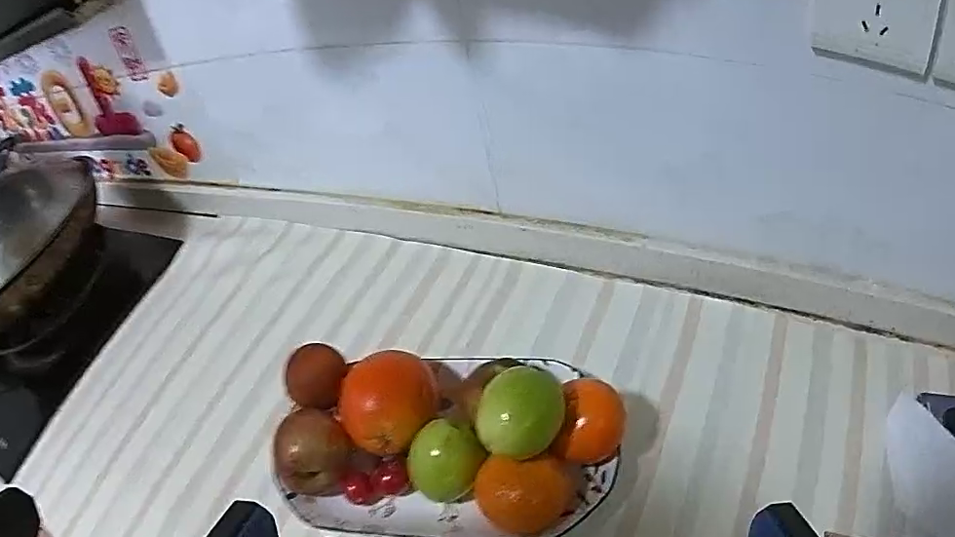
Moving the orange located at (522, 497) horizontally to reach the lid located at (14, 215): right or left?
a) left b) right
a) left
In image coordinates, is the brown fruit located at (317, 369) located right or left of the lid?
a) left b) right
b) right
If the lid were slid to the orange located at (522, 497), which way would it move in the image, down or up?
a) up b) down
b) down
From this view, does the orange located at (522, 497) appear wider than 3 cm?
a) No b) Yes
b) Yes
